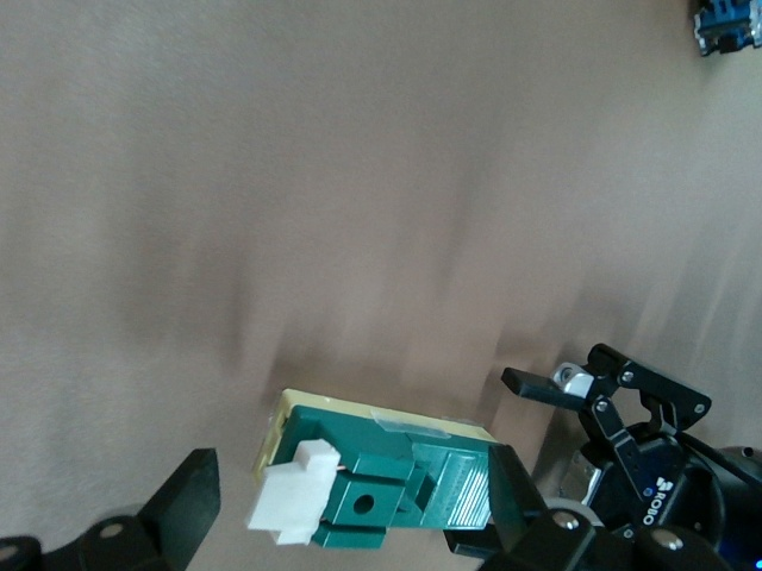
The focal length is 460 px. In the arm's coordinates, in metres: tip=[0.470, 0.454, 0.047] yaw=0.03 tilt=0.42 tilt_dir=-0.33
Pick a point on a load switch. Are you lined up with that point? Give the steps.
Load switch: pixel (405, 469)
Spot straight below the gripper: (332, 419)
Gap right in the image: about 0.024 m
Gap up in the image: about -0.019 m
Image right, in the arm's axes = (cos(yaw), sin(yaw)) = (cos(0.03), sin(0.03)) = (1.000, 0.030)
Image up, in the arm's axes = (-sin(yaw), cos(yaw)) = (-0.030, 1.000)
Move = gap right * image right + gap up * image up = 0.024 * (1.000, 0.030) + (-0.019) * (-0.030, 1.000) = (0.025, -0.018) m
Goal = tip + move = (0.470, 0.454) + (0.025, -0.018) = (0.495, 0.436) m
Length of the move = sqrt(0.025^2 + (-0.018)^2) = 0.031 m
Lined up (within 0.02 m)? 0.031 >= 0.02, so no
